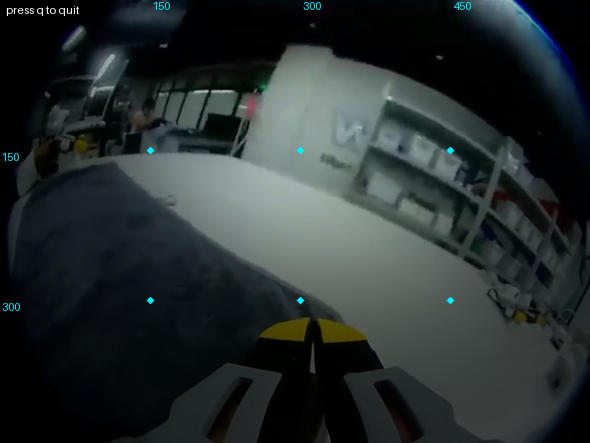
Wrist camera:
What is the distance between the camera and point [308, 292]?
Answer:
8.9in
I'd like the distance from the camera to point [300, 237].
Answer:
14.1in
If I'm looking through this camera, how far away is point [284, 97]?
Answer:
89.2in
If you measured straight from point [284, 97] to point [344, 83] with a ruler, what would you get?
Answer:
33.9in
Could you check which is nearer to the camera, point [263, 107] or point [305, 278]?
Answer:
Point [305, 278]
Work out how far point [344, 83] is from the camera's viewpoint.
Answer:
84.3in
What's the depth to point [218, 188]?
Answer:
17.8in
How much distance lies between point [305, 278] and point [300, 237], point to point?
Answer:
4.7in
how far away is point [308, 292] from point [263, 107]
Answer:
114.7in
